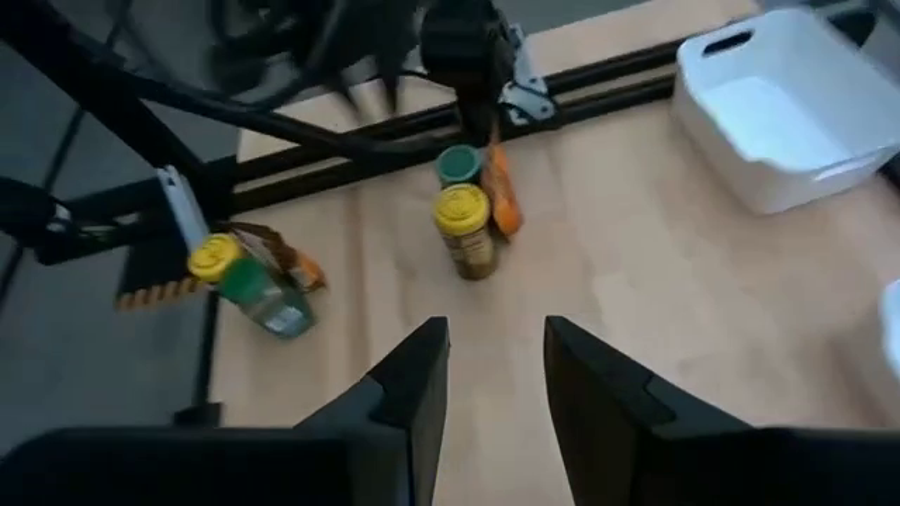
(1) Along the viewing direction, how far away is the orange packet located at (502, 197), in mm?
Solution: Maybe 450 mm.
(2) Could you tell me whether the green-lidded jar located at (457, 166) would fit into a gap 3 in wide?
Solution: yes
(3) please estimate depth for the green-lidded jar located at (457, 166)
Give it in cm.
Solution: Roughly 42.9 cm.
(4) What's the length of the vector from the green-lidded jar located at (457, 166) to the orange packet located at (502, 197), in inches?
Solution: They're about 2.2 in apart.
